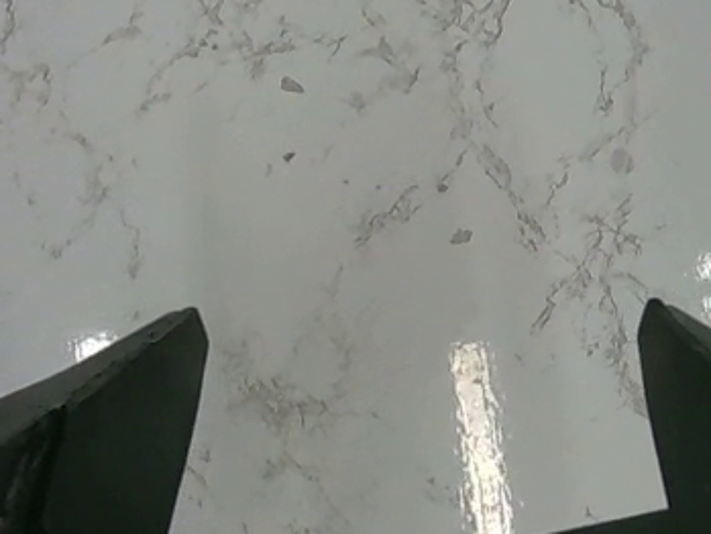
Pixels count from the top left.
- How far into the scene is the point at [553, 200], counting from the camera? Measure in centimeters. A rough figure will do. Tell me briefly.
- The distance between the lens and the point at [553, 200] is 38 centimeters.
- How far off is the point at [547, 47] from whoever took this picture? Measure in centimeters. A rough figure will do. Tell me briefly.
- Looking through the camera, the point at [547, 47] is about 39 centimeters away.
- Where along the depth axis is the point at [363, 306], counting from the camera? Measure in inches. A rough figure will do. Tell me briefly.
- In this image, the depth of the point at [363, 306] is roughly 14 inches.
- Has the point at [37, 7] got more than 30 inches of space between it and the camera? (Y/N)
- N
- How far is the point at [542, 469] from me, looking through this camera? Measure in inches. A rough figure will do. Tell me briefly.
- Measured from the camera, the point at [542, 469] is 14 inches away.
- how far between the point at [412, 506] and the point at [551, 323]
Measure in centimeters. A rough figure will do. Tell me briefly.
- Straight-line distance, the point at [412, 506] to the point at [551, 323]: 10 centimeters.
